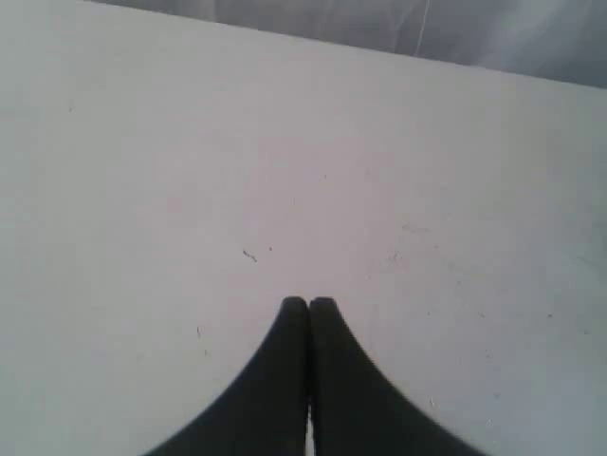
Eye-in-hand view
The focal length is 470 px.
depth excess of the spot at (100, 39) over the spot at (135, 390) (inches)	12.6
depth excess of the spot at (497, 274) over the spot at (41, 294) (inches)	2.8
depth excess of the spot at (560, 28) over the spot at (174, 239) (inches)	12.7
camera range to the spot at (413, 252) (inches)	14.2
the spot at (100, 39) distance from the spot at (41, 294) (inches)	15.4
